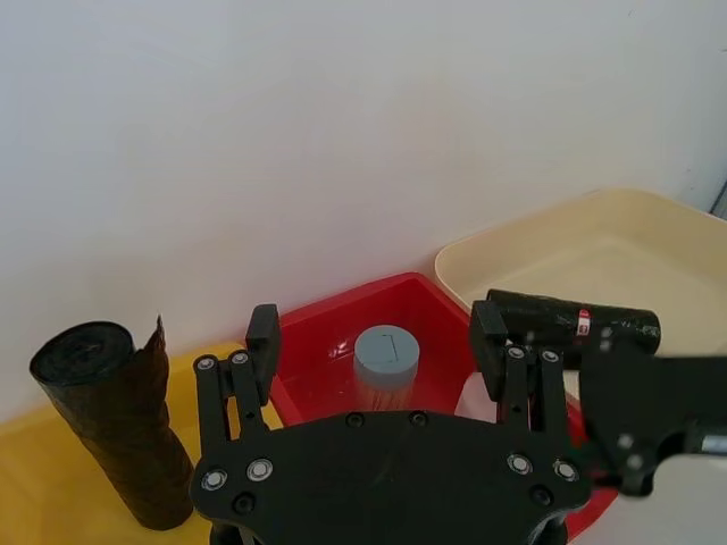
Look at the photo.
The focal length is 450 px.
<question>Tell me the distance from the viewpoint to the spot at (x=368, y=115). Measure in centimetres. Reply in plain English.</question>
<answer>The camera is separated from the spot at (x=368, y=115) by 34.8 cm.</answer>
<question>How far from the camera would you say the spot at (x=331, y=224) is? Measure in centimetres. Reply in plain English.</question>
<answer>From the lens, the spot at (x=331, y=224) is about 38.6 cm away.</answer>
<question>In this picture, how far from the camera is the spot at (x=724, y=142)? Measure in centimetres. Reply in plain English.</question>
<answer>Along the camera's viewing axis, the spot at (x=724, y=142) is 73.0 cm out.</answer>
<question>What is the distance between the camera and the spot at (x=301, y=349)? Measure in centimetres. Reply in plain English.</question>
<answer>The spot at (x=301, y=349) has a depth from the camera of 41.4 cm.</answer>
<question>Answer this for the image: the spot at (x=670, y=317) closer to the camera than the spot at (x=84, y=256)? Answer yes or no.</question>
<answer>No</answer>
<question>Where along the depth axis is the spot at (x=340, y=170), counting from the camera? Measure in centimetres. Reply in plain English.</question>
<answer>In this image, the depth of the spot at (x=340, y=170) is roughly 36.2 cm.</answer>
